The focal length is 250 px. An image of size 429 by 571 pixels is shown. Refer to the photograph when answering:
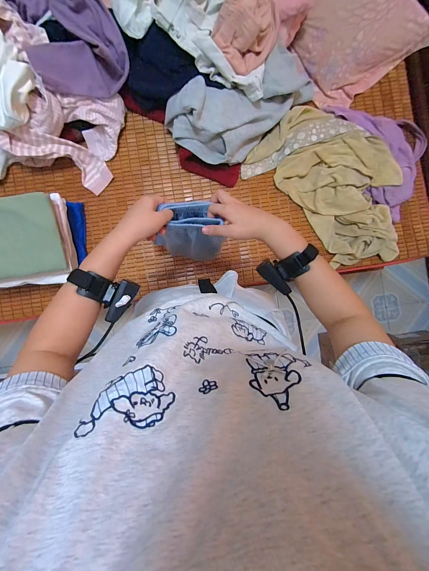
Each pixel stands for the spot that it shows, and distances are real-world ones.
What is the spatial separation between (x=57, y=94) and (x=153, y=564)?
95.0cm

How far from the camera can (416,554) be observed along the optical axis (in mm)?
136

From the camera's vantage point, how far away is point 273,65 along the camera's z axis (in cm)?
74.8

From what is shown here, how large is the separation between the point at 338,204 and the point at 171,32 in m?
0.689

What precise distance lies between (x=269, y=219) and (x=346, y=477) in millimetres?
337

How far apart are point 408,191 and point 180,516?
1054 millimetres

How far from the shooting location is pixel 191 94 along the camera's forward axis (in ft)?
2.183

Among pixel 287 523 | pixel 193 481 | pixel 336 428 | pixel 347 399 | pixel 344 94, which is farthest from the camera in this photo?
pixel 344 94

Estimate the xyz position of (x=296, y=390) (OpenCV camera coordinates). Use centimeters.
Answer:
(6.9, 8.7, 21.8)

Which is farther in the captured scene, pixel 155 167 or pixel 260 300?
pixel 155 167

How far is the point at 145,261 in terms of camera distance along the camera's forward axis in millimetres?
818

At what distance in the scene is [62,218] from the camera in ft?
2.177

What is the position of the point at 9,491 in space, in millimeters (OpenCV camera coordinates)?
(-128, 127, 155)

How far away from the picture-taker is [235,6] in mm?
606

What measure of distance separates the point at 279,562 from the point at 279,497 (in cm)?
2.6

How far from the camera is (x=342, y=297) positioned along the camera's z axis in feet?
1.287

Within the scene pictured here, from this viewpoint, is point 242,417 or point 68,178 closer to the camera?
point 242,417

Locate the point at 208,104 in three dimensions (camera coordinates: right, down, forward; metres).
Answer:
(-0.018, -0.532, 0.688)

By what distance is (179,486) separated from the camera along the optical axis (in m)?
0.158

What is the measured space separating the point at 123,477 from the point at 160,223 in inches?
12.82

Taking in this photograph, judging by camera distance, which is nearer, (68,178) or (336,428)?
(336,428)

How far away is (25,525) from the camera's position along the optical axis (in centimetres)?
13.6

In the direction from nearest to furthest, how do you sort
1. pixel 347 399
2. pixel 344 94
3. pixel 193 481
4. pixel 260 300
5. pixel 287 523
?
pixel 287 523 → pixel 193 481 → pixel 347 399 → pixel 260 300 → pixel 344 94
